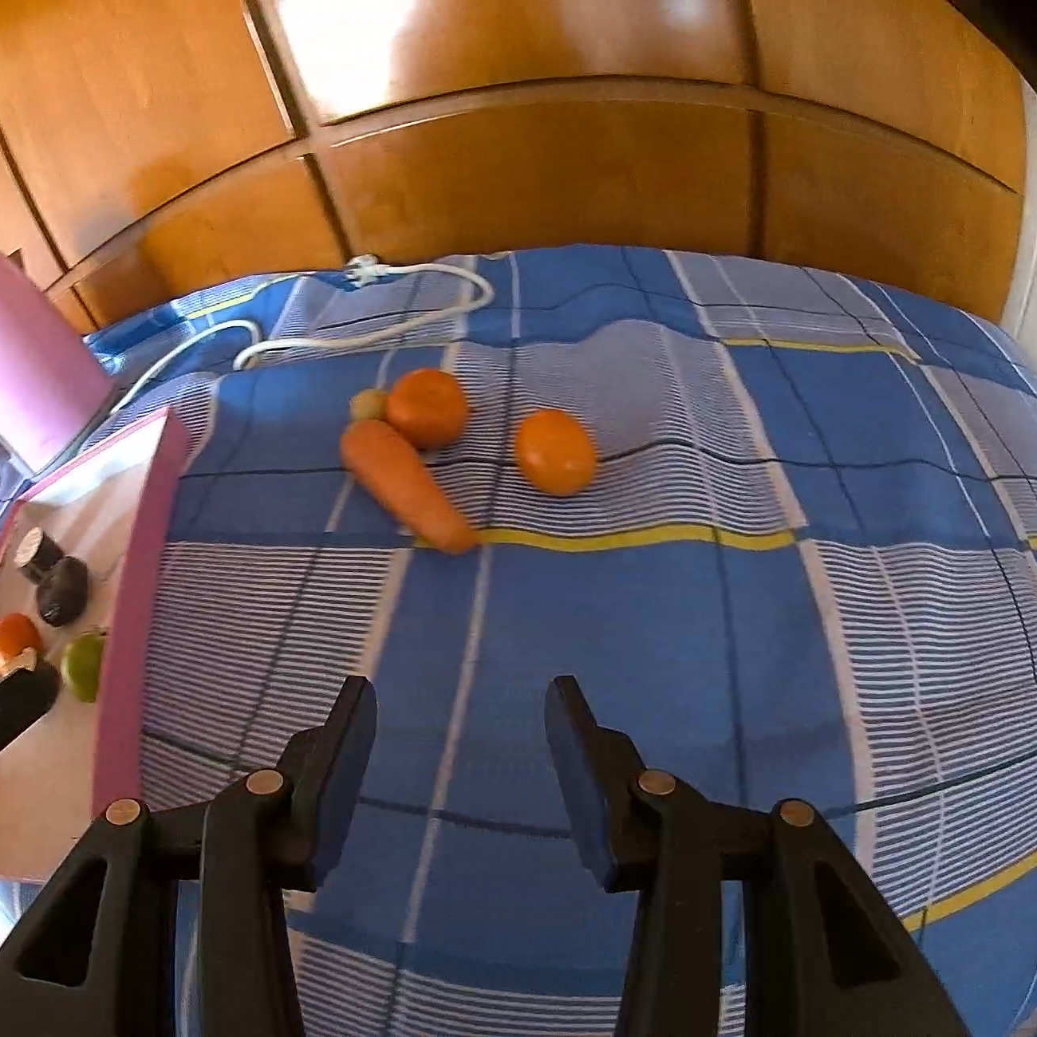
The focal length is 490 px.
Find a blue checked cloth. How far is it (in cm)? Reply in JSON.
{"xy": [826, 573], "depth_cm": 15.2}
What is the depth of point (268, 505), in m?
0.24
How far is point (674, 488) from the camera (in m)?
0.19
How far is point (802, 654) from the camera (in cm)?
13.7
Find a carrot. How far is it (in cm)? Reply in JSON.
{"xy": [379, 455], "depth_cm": 21.6}
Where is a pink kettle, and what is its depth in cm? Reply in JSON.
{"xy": [64, 387], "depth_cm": 33.3}
